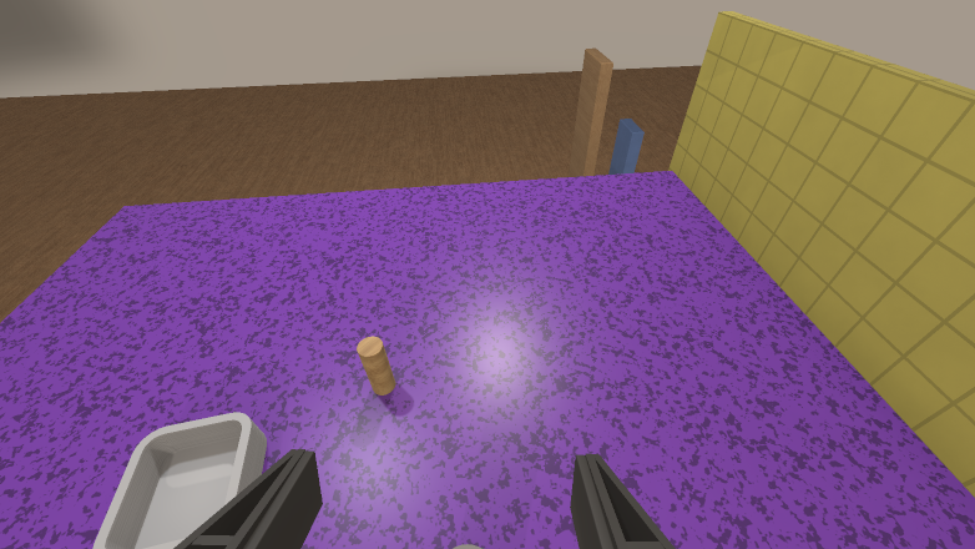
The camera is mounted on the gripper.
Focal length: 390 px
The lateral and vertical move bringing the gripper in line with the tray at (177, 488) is 0.241 meters left and 0.176 meters down.
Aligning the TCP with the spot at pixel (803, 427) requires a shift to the right.
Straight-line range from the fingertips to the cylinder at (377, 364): 0.263 meters.
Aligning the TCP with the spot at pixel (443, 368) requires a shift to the left.
